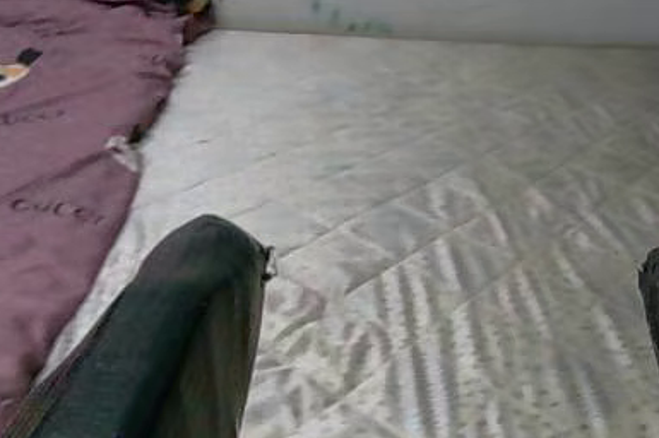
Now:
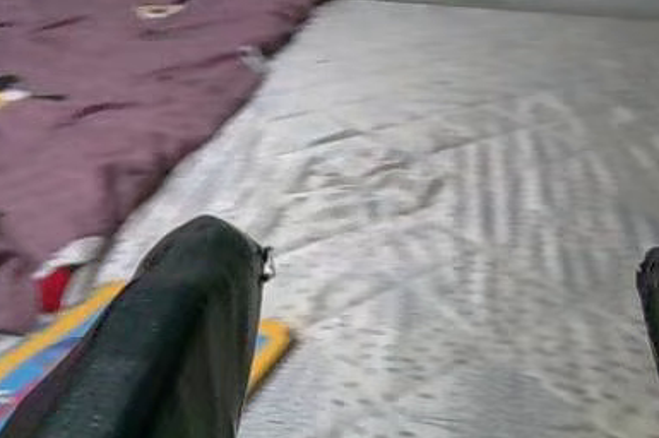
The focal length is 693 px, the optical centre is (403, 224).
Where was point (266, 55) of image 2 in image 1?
[139, 138]
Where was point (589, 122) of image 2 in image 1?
[507, 218]
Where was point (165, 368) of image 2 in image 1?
on the gripper
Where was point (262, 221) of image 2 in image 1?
out of view
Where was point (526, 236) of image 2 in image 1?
[469, 424]
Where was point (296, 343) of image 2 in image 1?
out of view
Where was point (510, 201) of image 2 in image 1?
[444, 364]
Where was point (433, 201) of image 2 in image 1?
[361, 376]
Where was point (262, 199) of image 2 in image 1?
hidden
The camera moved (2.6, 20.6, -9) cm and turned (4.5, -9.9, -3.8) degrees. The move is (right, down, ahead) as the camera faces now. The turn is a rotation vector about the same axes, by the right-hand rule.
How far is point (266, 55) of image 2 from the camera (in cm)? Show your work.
Same point in image 1: (139, 138)
Lens distortion: small
Corrected for the turn = (139, 138) rotated by (-4.5, 9.9, 3.8) degrees = (274, 183)
Disparity in y = 183 - 55 = 128 px
Pixels from centre = 183 - 224 = -41 px
Depth = (focal length × move down - pixels from centre × move ahead) / disparity = (693 × 20.6 - (-41) × (-9)) / 128 = (14275.8 - 369) / 128 = 13906.8 / 128 = 108.6 cm
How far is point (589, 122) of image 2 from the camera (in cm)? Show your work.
Same point in image 1: (507, 218)
Lens distortion: small
Corrected for the turn = (507, 218) rotated by (-4.5, 9.9, 3.8) degrees = (633, 285)
Disparity in y = 285 - 122 = 163 px
Pixels from centre = 285 - 224 = 61 px
Depth = (focal length × move down - pixels from centre × move ahead) / disparity = (693 × 20.6 - 61 × (-9)) / 163 = (14275.8 - (-549)) / 163 = 14824.8 / 163 = 90.9 cm
